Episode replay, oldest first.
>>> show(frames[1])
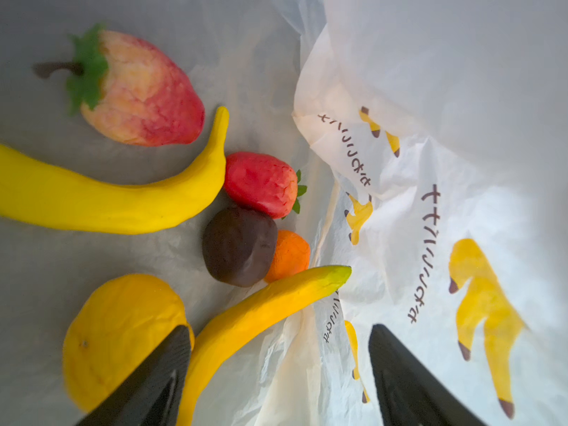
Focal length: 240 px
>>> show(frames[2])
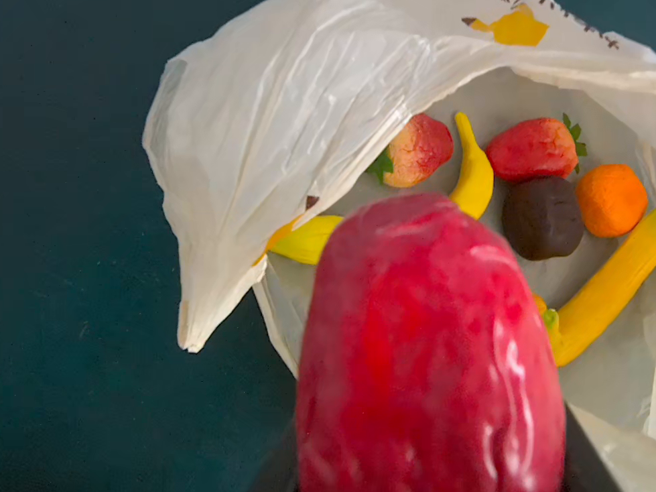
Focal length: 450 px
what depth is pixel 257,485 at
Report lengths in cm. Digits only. 7.2
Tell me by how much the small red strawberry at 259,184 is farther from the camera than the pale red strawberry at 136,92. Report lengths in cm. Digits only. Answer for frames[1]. 7.5
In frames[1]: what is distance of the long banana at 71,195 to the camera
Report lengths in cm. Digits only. 10.8
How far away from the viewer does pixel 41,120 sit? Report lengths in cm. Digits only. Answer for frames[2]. 31.0
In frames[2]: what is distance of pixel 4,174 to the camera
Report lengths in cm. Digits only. 30.3
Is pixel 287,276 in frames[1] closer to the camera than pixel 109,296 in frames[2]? Yes
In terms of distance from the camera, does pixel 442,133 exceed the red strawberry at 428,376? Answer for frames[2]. Yes
